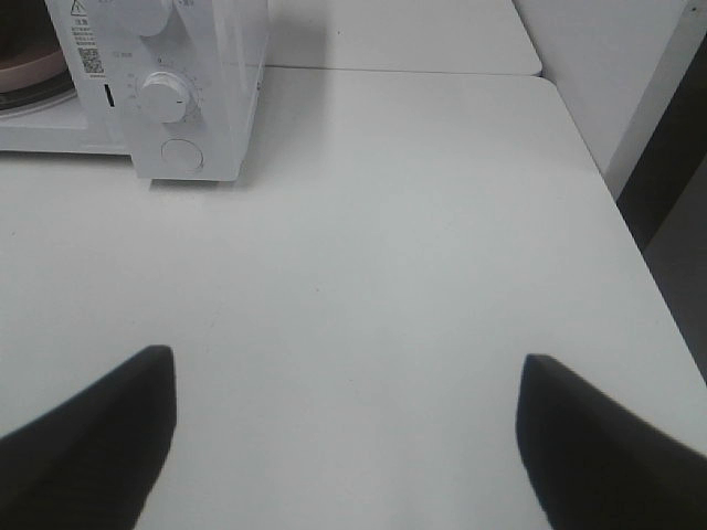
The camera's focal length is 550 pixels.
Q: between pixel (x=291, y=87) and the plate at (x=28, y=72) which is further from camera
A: pixel (x=291, y=87)
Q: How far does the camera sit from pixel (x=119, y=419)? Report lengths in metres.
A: 0.086 m
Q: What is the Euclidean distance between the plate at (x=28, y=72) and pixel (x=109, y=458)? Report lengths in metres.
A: 0.548 m
